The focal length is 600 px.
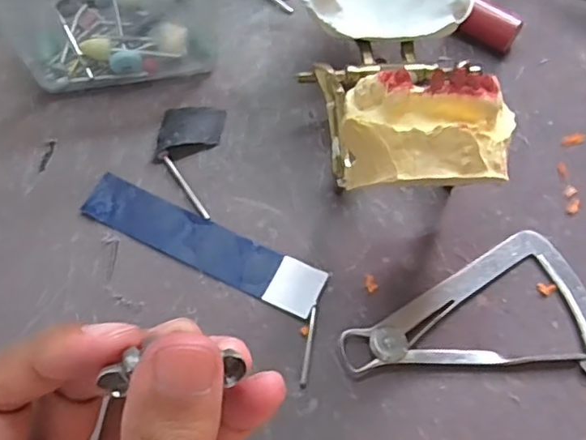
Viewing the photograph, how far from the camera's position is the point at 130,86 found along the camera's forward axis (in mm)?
281

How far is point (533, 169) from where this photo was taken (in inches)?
10.48

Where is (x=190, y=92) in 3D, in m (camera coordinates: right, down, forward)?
(-0.048, -0.060, 0.281)

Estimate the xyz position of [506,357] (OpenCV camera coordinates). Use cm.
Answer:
(7.9, 5.1, 22.5)

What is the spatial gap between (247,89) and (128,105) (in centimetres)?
5.6

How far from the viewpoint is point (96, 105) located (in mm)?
275

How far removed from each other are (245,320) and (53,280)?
0.077 m

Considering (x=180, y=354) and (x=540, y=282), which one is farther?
(x=540, y=282)

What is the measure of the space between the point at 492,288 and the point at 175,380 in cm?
15.1

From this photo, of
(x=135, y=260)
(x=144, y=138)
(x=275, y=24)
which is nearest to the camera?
(x=135, y=260)

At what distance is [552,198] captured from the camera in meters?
0.262

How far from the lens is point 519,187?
263 millimetres

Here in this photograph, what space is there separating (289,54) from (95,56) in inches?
3.66

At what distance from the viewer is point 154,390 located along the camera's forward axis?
12.8 centimetres

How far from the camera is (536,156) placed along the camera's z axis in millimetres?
268

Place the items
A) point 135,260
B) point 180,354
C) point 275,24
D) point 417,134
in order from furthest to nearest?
point 275,24 > point 135,260 > point 417,134 > point 180,354

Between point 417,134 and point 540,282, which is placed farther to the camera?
point 540,282

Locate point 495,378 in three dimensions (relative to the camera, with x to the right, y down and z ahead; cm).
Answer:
(7.4, 5.7, 22.2)

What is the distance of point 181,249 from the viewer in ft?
0.789

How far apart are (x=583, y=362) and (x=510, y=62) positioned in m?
0.150

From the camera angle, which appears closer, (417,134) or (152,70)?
(417,134)

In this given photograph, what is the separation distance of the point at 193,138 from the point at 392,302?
0.360 ft

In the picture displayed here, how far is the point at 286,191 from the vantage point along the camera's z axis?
0.843 feet
